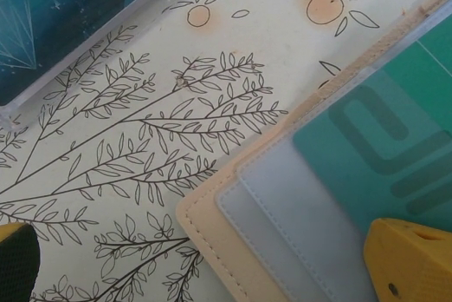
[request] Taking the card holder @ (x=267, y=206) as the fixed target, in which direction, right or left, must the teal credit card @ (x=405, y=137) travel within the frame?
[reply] left
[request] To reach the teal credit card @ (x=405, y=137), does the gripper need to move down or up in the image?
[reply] up
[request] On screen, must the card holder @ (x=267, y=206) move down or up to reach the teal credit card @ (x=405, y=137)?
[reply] up
